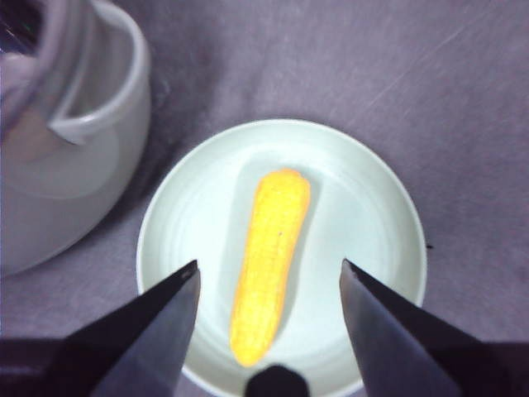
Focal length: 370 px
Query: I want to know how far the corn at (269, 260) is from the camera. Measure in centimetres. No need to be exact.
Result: 24 centimetres.
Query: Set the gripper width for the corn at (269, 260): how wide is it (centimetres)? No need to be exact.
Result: 3 centimetres.
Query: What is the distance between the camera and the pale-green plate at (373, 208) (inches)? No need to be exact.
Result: 11 inches.
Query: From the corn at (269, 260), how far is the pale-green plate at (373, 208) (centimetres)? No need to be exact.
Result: 9 centimetres.
